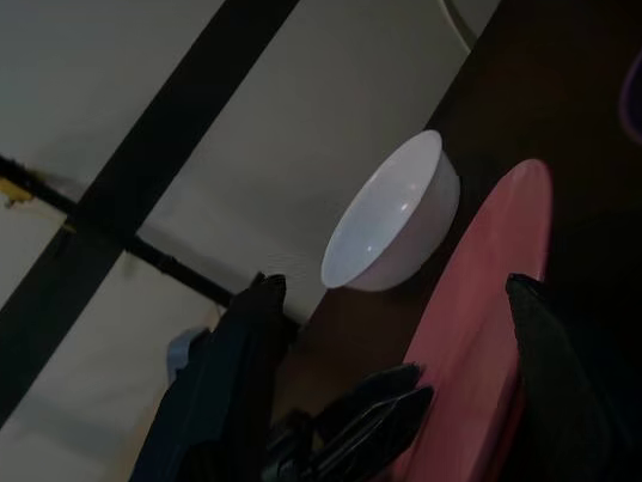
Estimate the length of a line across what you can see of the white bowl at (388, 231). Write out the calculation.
Physical span ≈ 11.6 cm
Edge pixels: (348, 286), (445, 155)
Span in the image = √((445 − 348)² + (286 − 155)²) = 163 px
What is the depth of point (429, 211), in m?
0.32
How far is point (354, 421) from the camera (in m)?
0.21
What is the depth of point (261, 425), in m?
0.08
